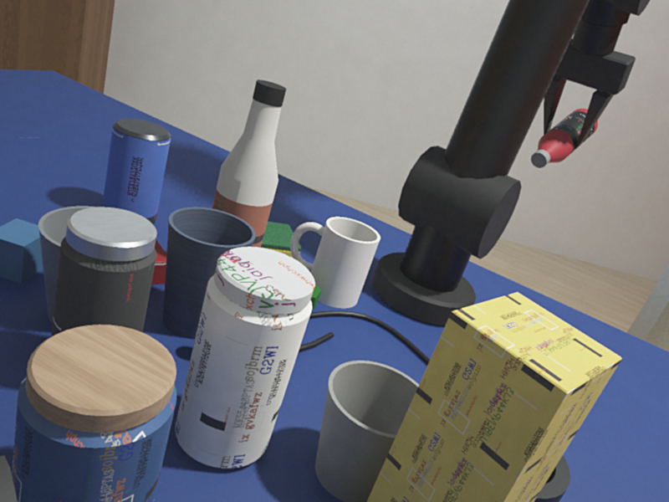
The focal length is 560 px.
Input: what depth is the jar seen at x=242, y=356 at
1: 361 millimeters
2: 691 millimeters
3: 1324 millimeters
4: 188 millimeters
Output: 1: 361 millimeters
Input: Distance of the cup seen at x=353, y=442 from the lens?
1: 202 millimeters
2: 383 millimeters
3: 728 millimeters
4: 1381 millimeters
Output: 2: 383 millimeters
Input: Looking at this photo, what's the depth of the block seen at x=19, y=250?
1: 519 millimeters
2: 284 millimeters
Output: 1: 519 millimeters
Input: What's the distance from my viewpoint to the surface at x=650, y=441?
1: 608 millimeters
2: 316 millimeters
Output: 1: 608 millimeters
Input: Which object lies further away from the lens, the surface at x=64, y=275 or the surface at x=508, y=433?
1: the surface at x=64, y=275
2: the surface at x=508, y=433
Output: 1: the surface at x=64, y=275
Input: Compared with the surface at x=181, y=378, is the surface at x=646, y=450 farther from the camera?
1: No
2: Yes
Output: 2: Yes
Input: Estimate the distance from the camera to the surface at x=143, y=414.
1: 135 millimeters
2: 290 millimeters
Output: 2: 290 millimeters
